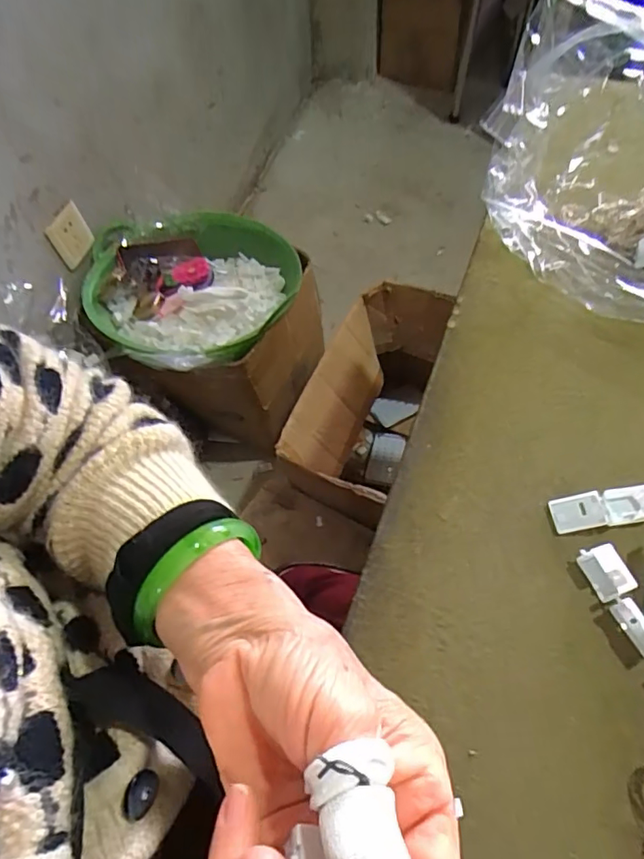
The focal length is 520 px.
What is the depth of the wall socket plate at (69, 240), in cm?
93.6
